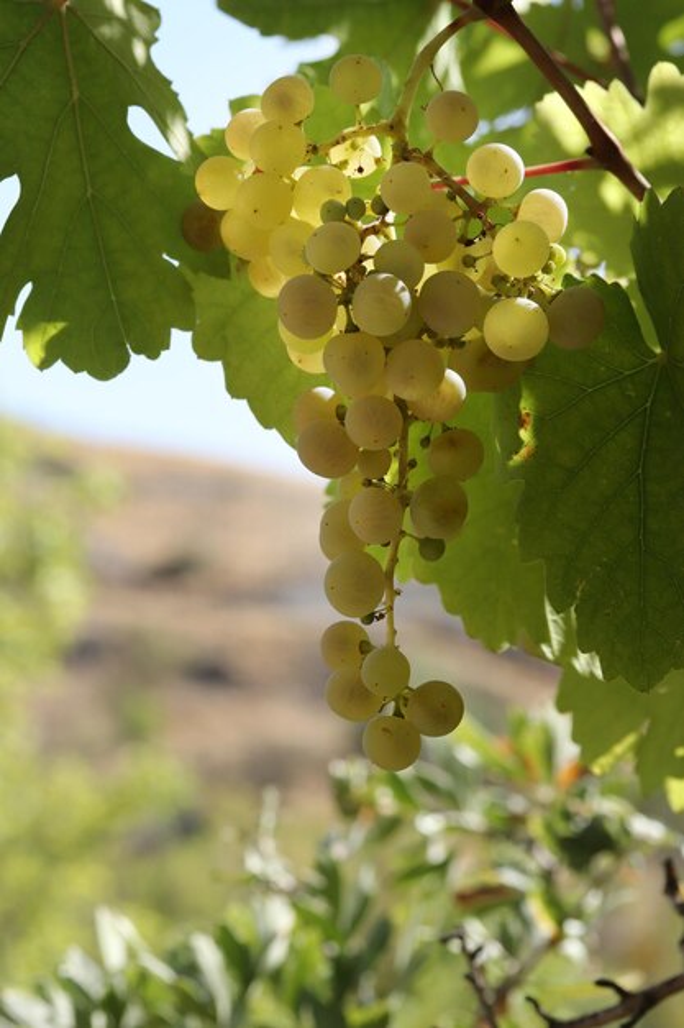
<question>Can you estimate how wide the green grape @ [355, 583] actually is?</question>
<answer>My estimate is 0.017 m.</answer>
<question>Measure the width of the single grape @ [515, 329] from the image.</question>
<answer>Somewhere near 0.016 m.</answer>
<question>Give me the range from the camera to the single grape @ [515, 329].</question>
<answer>The camera is 0.491 m from the single grape @ [515, 329].</answer>
